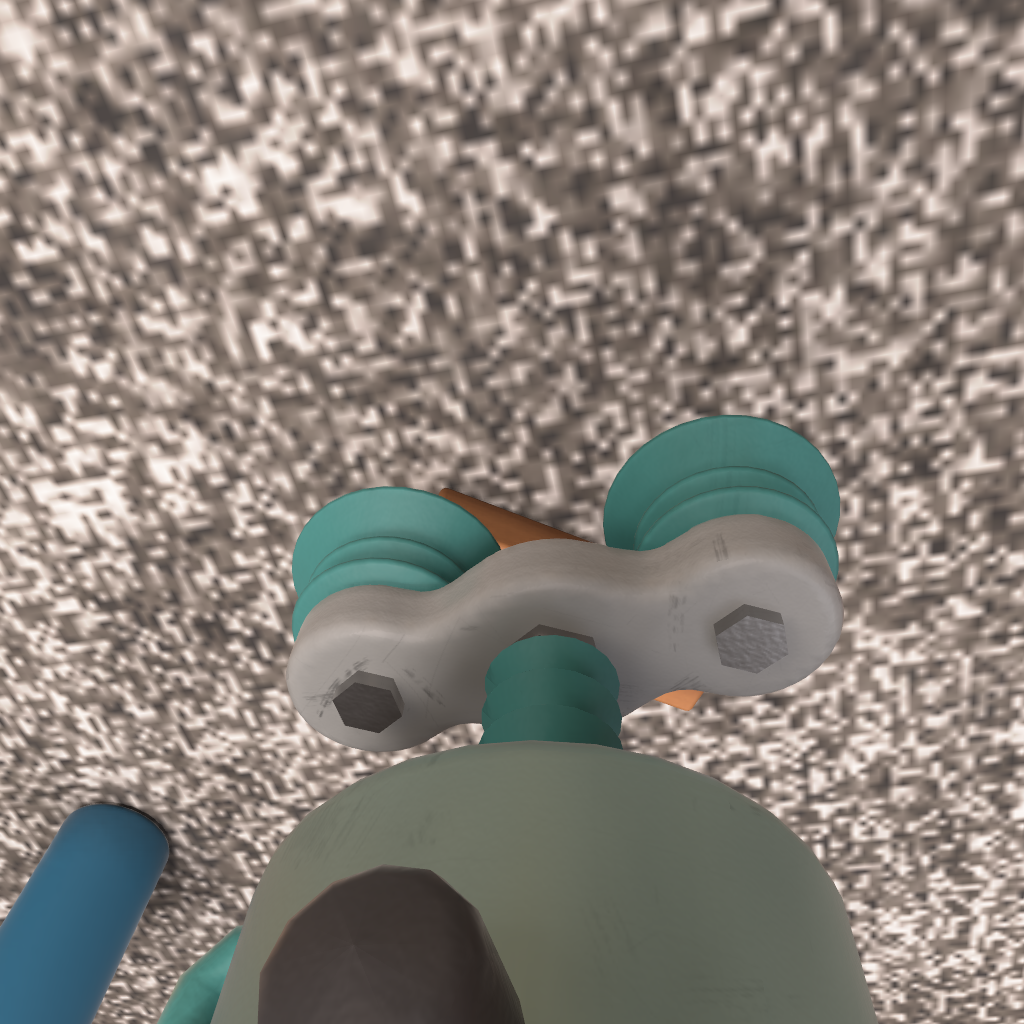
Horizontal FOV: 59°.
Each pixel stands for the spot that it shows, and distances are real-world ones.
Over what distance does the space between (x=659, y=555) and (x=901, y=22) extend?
26.0cm

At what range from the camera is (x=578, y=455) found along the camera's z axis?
377mm

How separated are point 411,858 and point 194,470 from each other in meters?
0.36

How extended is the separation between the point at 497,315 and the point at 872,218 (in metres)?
0.14

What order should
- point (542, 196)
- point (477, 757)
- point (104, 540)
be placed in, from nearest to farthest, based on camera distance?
point (477, 757)
point (542, 196)
point (104, 540)

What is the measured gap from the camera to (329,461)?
0.39m

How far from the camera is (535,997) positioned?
0.05 meters

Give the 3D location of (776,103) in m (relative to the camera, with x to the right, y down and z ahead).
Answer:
(0.088, -0.136, 0.302)

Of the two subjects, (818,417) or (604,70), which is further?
(818,417)

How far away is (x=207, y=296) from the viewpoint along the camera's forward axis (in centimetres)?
35.3

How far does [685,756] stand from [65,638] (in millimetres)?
316

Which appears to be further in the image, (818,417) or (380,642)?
(818,417)

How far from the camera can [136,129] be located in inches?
12.67

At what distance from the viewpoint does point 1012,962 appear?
530 mm

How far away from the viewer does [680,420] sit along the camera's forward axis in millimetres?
365

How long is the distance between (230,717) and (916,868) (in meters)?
0.38

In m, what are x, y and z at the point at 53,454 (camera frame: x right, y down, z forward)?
(-0.199, -0.025, 0.396)

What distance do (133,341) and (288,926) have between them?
0.36 m

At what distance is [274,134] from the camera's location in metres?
0.32

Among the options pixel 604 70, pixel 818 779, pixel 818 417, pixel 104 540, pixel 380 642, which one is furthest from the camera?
pixel 818 779

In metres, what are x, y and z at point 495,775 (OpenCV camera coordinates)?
(-0.001, 0.019, 0.065)

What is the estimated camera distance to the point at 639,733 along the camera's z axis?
1.498 ft
